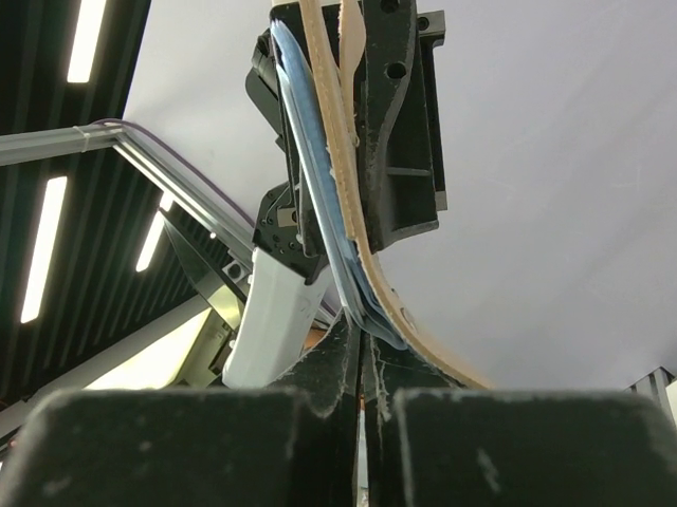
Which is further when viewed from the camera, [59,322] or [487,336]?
[59,322]

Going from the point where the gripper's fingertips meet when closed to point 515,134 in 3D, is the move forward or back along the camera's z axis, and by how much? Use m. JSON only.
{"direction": "forward", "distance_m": 0.409}

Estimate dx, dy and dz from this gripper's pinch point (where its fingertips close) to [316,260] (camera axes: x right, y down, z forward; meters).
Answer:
(-0.023, -0.012, 0.188)

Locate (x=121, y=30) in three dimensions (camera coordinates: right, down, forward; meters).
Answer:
(-1.016, -1.050, 2.200)

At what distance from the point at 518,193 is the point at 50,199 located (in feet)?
8.84

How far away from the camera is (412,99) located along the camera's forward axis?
19.4 centimetres

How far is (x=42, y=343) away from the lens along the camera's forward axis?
3.55 metres

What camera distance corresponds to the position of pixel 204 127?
2.570ft

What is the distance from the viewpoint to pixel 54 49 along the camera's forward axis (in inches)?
78.99

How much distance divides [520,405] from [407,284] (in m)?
0.69

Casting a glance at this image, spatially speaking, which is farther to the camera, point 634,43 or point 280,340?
point 634,43

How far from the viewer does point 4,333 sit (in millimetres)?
3128

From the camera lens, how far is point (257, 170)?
765 millimetres

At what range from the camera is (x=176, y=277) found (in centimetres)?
453.6

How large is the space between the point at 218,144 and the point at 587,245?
1.937 feet

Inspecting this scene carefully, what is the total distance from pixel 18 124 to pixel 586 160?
7.739 feet

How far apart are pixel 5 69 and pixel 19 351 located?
2262mm

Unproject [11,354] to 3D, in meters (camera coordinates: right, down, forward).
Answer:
(-2.291, 0.710, 3.331)

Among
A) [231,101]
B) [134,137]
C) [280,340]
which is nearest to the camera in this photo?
[280,340]

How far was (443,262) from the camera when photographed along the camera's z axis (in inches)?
26.37

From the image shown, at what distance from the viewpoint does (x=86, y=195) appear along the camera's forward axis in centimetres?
286.0

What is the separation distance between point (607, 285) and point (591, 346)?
97 millimetres

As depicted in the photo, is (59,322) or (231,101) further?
(59,322)

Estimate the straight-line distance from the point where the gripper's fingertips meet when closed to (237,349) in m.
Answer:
0.30

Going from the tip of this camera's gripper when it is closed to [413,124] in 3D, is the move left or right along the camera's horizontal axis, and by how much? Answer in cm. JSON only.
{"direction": "right", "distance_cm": 2.4}

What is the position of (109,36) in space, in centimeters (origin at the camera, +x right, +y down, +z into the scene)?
(-105.7, -100.7, 217.6)

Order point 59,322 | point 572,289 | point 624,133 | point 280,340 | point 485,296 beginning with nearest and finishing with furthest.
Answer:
1. point 280,340
2. point 624,133
3. point 572,289
4. point 485,296
5. point 59,322
